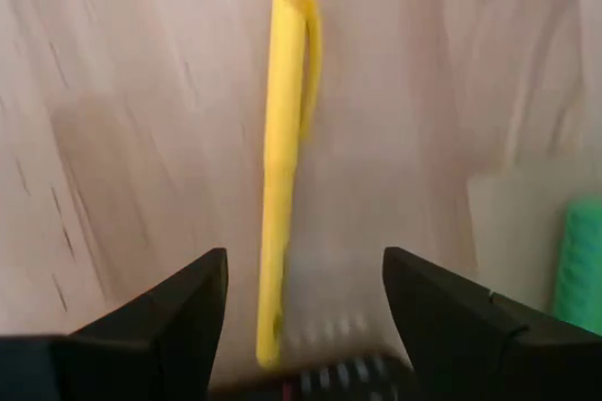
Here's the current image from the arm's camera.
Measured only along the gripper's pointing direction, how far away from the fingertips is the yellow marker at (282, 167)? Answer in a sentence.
Moving straight along its axis, the tool tip reaches the level of the yellow marker at (282, 167) after 0.021 m.
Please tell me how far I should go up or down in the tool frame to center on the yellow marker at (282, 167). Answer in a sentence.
The up/down move of the end effector in its own frame that lines it up with the yellow marker at (282, 167) is 0.025 m up.
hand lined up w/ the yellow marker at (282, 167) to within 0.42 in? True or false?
False.
